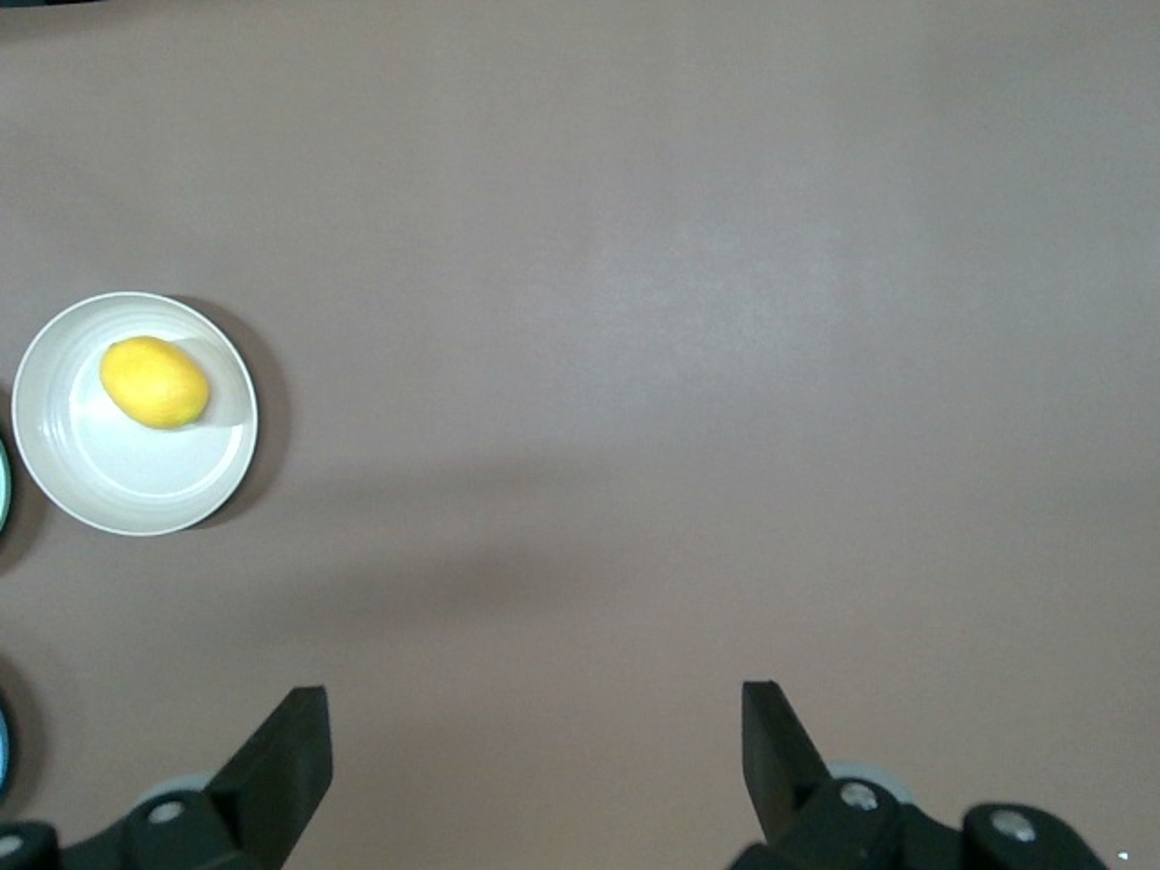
Question: Is the width of the lemon above 200 mm? Write 1 for yes and 0 for no.
Answer: 0

Question: Along the viewing direction, how far away is the lemon?
Answer: 527 mm

